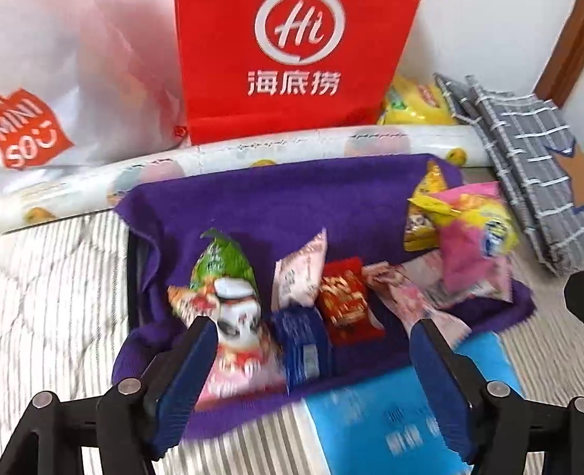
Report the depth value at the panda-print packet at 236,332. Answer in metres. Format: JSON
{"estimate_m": 0.185}
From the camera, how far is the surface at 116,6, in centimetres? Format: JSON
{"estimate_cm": 25.7}
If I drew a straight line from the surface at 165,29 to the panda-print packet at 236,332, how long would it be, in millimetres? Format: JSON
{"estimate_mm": 344}
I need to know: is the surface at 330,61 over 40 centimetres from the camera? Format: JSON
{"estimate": false}
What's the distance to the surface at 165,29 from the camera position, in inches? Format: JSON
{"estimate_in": 11.9}
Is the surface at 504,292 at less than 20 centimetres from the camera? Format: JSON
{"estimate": false}
